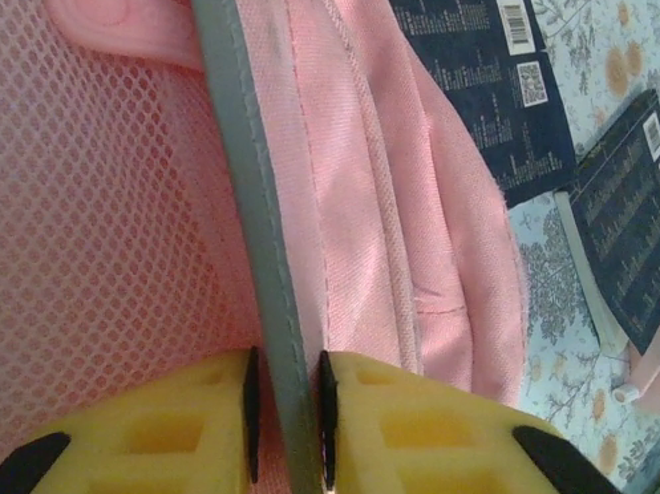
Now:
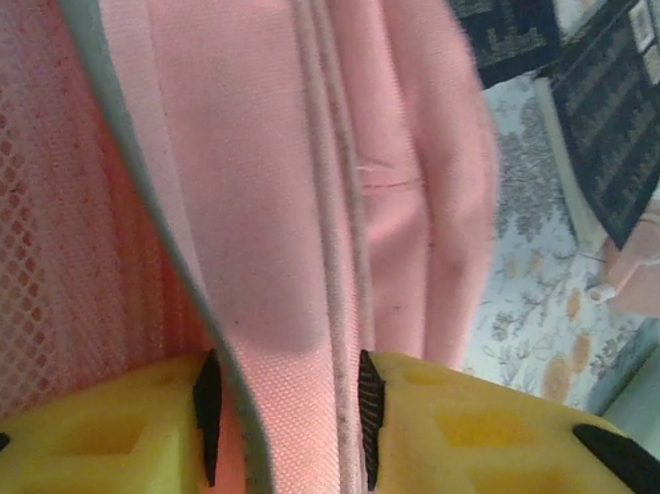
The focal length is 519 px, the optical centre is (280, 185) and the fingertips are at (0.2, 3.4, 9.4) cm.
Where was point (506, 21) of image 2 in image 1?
[525, 148]
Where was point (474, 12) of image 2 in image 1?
[497, 142]
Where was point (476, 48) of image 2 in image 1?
[498, 174]
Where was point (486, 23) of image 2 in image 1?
[508, 150]
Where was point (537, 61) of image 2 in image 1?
[555, 182]
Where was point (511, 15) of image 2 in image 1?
[530, 142]
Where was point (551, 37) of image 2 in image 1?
[567, 161]
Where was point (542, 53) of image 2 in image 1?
[559, 175]
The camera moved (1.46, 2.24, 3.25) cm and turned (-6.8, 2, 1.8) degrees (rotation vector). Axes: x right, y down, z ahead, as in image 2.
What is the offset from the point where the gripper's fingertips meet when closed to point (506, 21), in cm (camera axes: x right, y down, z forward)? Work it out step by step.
Same point in image 1: (525, 148)
Lens distortion: small
With the camera's turn undone = (525, 148) rotated by (6.8, -2, -1.8) degrees = (505, 79)
Disparity in y = 79 − 21 = 58 px
Pixels from centre = 79 − 185 = -106 px
Depth = (focal length × move down − pixels from centre × move ahead) / disparity = (519 × 2.24 − (-106) × 3.25) / 58 = (1162.56 − (-344.5)) / 58 = 1507.06 / 58 = 26.0 cm
Right of the camera = (x − centre x) × depth / focal length = (506 − 280) × 26.0 / 519 = 11.3 cm
Down from the camera = (y − centre y) × depth / focal length = (21 − 185) × 26.0 / 519 = -8.2 cm
From the fingertips = (right, down, depth) − fingertips = (11.3, -8.2, 26.0) − (0.2, 3.4, 9.4) = (11.1, -11.6, 16.6) cm
Between the fingers? no
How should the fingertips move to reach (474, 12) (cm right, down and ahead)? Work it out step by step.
Same point in image 1: (497, 142)
Lens distortion: small
With the camera's turn undone = (497, 142) rotated by (6.8, -2, -1.8) degrees = (477, 74)
Disparity in y = 74 − 12 = 62 px
Pixels from centre = 74 − 185 = -111 px
Depth = (focal length × move down − pixels from centre × move ahead) / disparity = (519 × 2.24 − (-111) × 3.25) / 62 = (1162.56 − (-360.75)) / 62 = 1523.31 / 62 = 24.6 cm
Right of the camera = (x − centre x) × depth / focal length = (474 − 280) × 24.6 / 519 = 9.2 cm
Down from the camera = (y − centre y) × depth / focal length = (12 − 185) × 24.6 / 519 = -8.2 cm
From the fingertips = (right, down, depth) − fingertips = (9.2, -8.2, 24.6) − (0.2, 3.4, 9.4) = (9.0, -11.6, 15.2) cm
Between the fingers? no
